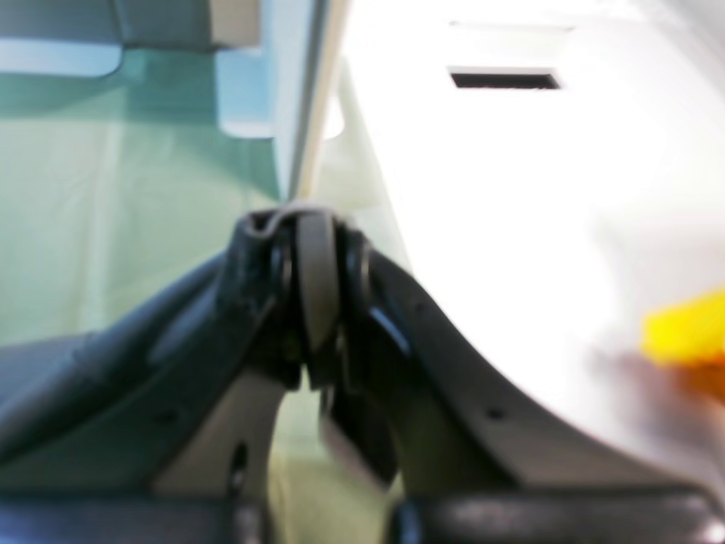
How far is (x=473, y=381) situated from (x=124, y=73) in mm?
562

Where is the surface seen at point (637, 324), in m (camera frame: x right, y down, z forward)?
(0.279, 0.054, 0.439)

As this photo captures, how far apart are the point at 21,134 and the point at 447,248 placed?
0.446 meters

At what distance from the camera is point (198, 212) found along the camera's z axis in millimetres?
393

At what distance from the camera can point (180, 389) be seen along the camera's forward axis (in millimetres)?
61

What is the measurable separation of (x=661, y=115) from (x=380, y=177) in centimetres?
50.4

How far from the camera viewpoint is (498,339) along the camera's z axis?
394 millimetres

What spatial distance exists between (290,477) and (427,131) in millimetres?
415

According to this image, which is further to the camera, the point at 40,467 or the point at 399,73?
the point at 399,73

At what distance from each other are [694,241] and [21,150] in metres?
0.747

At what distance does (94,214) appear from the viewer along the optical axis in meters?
0.365

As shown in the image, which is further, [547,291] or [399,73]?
[399,73]

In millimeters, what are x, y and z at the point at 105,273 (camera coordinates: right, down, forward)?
(-224, 2, 345)

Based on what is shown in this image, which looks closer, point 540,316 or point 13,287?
point 13,287

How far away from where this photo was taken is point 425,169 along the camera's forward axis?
19.14 inches

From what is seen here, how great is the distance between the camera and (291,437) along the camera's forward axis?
1.021 ft

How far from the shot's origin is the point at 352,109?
50.9 cm

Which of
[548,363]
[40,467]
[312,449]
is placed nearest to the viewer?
[40,467]

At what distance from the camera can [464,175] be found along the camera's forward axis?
1.628 feet

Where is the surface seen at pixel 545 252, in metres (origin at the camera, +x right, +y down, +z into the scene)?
(0.198, -0.021, 0.465)

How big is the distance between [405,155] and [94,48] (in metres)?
0.401

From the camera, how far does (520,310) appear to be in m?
0.418

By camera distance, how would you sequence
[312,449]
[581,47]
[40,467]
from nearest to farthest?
1. [40,467]
2. [312,449]
3. [581,47]
